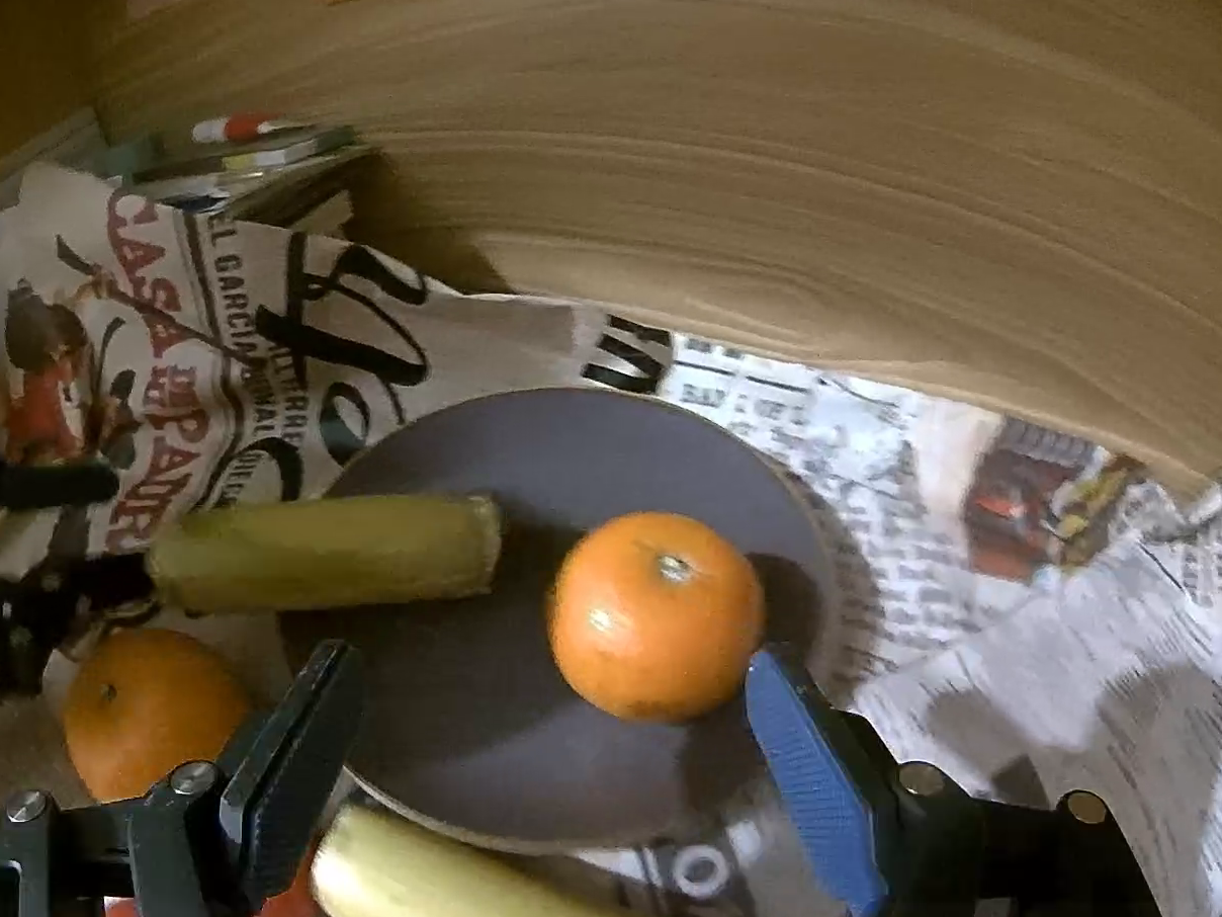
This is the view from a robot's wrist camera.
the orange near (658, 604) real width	0.063 m
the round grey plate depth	0.178 m
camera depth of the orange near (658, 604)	0.168 m
